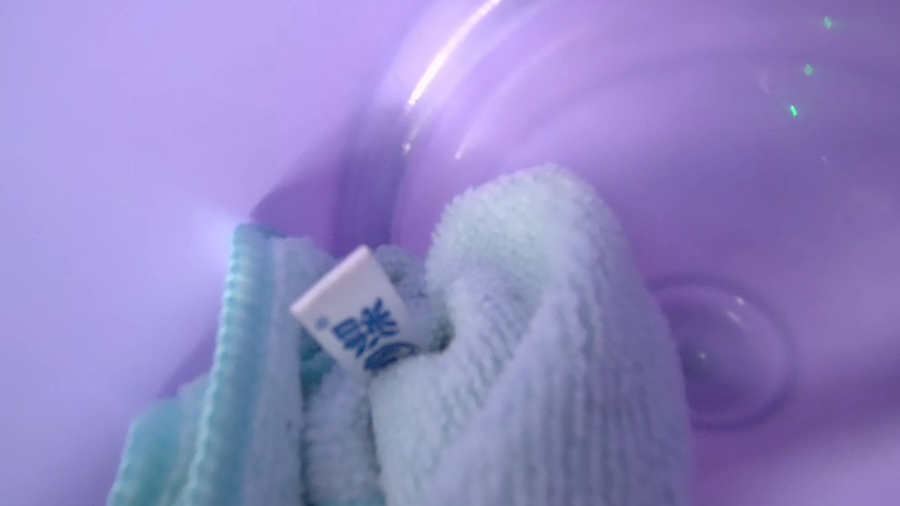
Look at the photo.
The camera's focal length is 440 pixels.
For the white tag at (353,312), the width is 2 centimetres.
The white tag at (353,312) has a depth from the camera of 7 centimetres.
